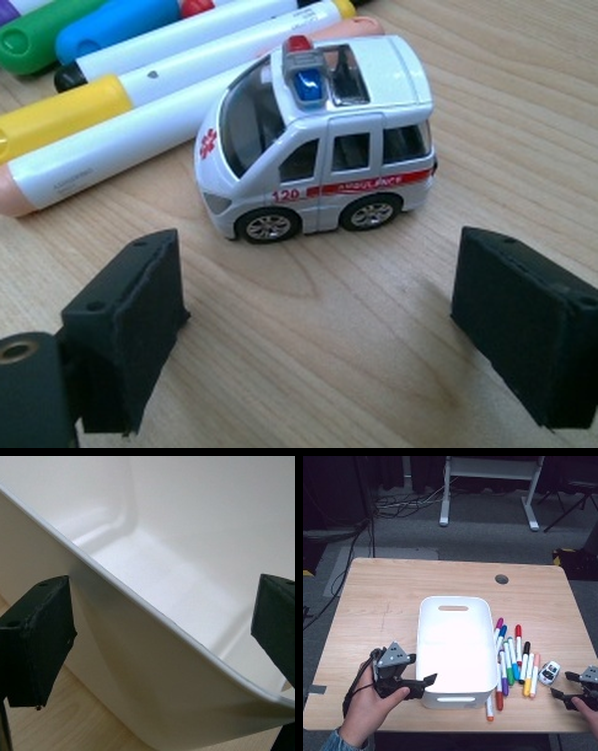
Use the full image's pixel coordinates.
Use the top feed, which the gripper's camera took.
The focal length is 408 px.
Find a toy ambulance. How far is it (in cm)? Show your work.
Pixel: (322, 140)
Opposite edges: (195, 149), (429, 120)
Apparent span = √((429 − 195)² + (149 − 120)²) = 236 px
Real span ≈ 5.0 cm
Depth = focal length × real span ÷ apparent span = 408 × 5.0 ÷ 236 = 8.6 cm
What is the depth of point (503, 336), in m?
0.074
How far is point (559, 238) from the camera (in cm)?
11.7
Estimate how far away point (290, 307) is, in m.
0.107
